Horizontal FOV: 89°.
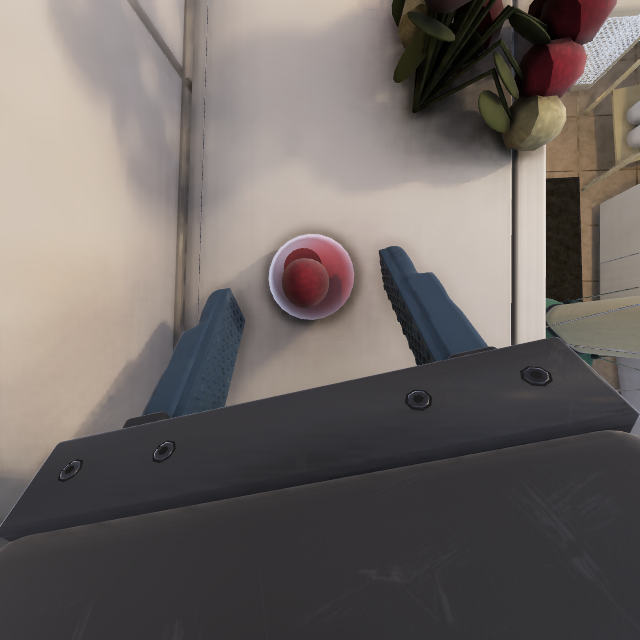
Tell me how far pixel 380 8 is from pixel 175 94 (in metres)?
0.124

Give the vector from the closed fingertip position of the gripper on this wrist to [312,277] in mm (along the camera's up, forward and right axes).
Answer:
(1, -24, 3)

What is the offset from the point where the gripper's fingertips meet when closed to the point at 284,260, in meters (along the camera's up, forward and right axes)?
(0.012, -0.003, -0.011)

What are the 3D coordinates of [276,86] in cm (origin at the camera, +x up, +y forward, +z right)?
(13.5, 18.6, -2.5)

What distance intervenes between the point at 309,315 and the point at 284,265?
0.032m

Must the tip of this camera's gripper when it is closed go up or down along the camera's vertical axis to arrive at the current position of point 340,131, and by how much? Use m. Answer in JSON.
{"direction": "up", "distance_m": 0.090}

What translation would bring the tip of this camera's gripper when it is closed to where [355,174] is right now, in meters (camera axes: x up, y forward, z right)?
(0.065, 0.028, 0.025)

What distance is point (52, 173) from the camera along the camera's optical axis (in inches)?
4.19

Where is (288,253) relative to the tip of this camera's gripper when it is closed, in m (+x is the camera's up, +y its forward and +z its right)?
(0.015, -0.002, -0.009)

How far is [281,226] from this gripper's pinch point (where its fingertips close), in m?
0.052

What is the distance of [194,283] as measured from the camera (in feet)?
0.616

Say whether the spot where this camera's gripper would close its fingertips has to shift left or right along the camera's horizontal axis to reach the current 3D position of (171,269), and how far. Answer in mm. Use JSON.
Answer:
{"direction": "left", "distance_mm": 75}

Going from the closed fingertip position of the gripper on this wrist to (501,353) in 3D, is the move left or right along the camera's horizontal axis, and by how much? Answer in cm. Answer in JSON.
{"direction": "right", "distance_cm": 4.1}

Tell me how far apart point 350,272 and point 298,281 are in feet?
0.158

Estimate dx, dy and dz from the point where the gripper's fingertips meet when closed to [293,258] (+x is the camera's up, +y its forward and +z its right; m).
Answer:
(0.012, -0.005, -0.006)

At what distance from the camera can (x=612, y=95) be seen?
171.7 centimetres

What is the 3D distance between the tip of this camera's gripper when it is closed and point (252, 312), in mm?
47

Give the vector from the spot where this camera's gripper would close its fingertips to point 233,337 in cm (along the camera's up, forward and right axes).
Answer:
(-2.3, -1.2, -3.2)

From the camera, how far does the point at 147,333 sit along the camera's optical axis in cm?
15.6

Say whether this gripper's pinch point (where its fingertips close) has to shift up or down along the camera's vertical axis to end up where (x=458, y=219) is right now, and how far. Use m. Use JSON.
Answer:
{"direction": "up", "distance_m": 0.038}
